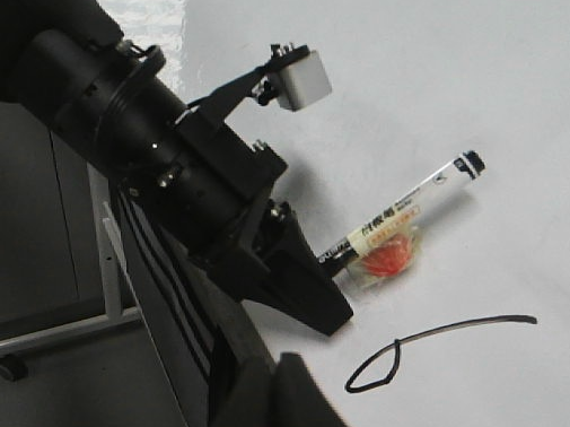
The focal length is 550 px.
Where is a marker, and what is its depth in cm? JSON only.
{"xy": [465, 168], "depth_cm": 30.1}
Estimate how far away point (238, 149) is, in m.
0.291
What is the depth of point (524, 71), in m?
0.321
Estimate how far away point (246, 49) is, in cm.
47.0
